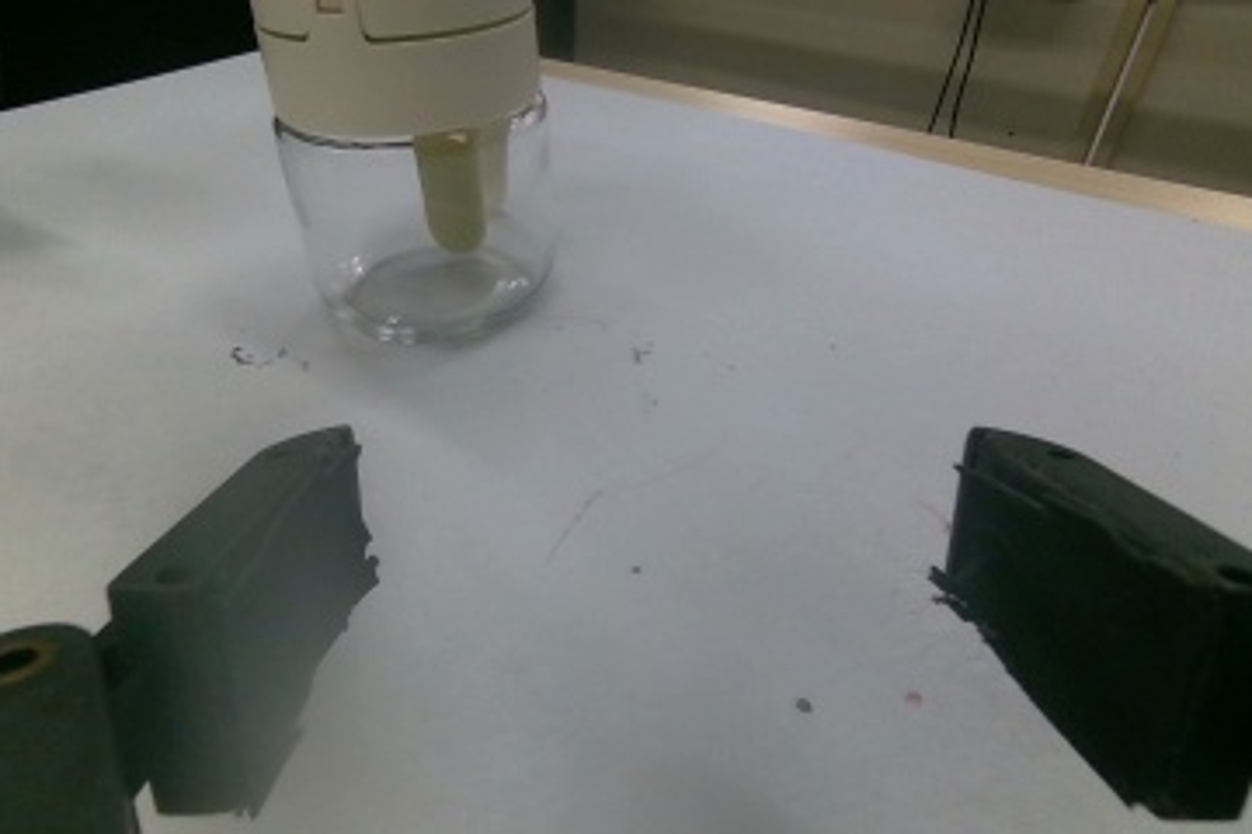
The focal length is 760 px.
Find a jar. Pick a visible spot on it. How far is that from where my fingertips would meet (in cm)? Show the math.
Where the fingertips would meet: at (646, 460), depth ~ 11.2 cm
Jar: at (419, 192), depth ~ 21.7 cm
Ahead = object depth - fingertip depth = 21.7 - 11.2 = 10.5 cm
Right of the fingertips ~ -5.7 cm
Down from the fingertips ~ -7.1 cm
Distance = sqrt(ahead**2 + right**2 + down**2) = sqrt(10.5**2 + (-5.7)**2 + (-7.1)**2) = 13.9 cm
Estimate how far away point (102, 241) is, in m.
0.32
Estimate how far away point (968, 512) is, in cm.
9.2
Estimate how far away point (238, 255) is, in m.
0.31
